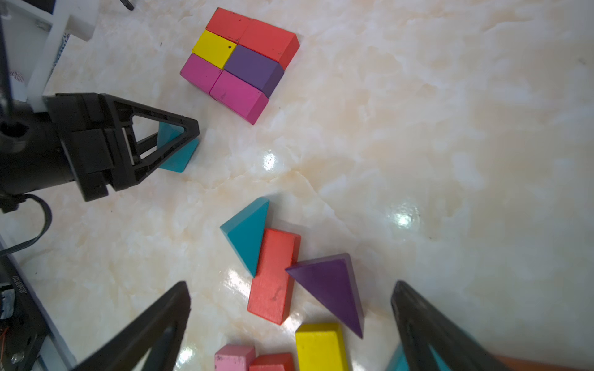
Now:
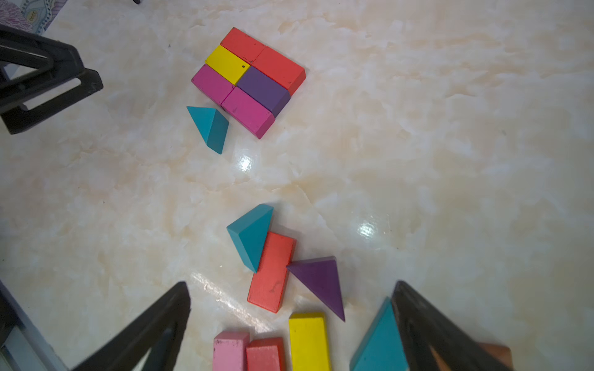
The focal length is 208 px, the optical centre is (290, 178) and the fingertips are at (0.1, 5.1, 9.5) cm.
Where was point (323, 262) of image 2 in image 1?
[329, 261]
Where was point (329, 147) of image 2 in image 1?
[333, 121]
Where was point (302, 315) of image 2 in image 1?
[311, 328]
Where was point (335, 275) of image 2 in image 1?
[345, 278]
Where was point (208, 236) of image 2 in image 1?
[207, 238]
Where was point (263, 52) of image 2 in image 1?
[249, 26]
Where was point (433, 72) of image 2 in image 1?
[462, 3]
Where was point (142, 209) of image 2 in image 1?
[144, 215]
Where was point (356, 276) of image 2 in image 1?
[377, 277]
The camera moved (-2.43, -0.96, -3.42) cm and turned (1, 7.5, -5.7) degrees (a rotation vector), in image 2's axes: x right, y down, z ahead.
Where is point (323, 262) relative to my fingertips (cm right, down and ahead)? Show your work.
In image 1: (329, 261)
Lens distortion: small
Corrected for the turn = (329, 261) rotated by (-1, -7.5, 5.7) degrees = (293, 266)
Disparity in x = 293 - 323 = -30 px
Pixels from centre = 293 - 290 = 3 px
Depth = (focal length · move right - pixels from centre · move ahead) / disparity = (208 · (-2.43) - 3 · (-3.42)) / (-30) = (-505.44 - (-10.26)) / (-30) = -495.18 / (-30) = 16.5 cm
Right of the camera ≈ 2.6 cm
Down from the camera ≈ 6.2 cm
Offset = (right, down, depth) - fingertips = (2.6, 6.2, 16.5) - (0.1, 5.1, 9.5) = (2.5, 1.1, 7.0) cm
Between the fingers? no
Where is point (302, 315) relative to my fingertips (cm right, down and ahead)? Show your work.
In image 1: (311, 328)
Lens distortion: small
Corrected for the turn = (311, 328) rotated by (-1, -7.5, 5.7) degrees = (268, 334)
Disparity in x = 268 - 302 = -34 px
Pixels from centre = 268 - 290 = -22 px
Depth = (focal length · move right - pixels from centre · move ahead) / disparity = (208 · (-2.43) - (-22) · (-3.42)) / (-34) = (-505.44 - 75.24) / (-34) = -580.68 / (-34) = 17.1 cm
Right of the camera ≈ 1.0 cm
Down from the camera ≈ 10.6 cm
Offset = (right, down, depth) - fingertips = (1.0, 10.6, 17.1) - (0.1, 5.1, 9.5) = (0.9, 5.5, 7.6) cm
Between the fingers? no
